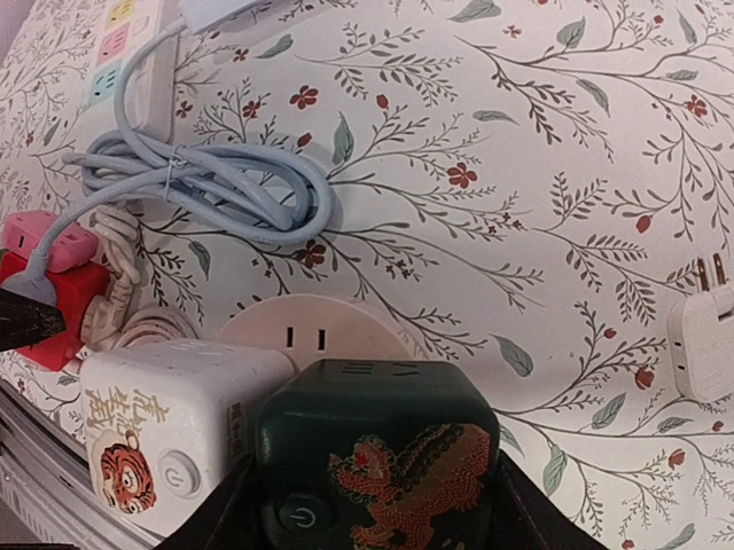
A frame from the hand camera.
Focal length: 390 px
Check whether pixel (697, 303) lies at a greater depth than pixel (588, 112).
no

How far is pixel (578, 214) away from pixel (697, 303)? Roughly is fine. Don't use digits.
seventy-nine millimetres

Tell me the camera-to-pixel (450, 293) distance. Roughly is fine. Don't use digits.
one hundred eighty-nine millimetres

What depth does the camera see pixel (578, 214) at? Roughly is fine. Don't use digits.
one hundred seventy-eight millimetres

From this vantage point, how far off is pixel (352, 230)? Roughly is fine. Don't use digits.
two hundred two millimetres

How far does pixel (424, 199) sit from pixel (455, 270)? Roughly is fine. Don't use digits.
thirty-nine millimetres

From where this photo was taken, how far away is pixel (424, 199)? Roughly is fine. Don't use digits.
one hundred ninety-six millimetres

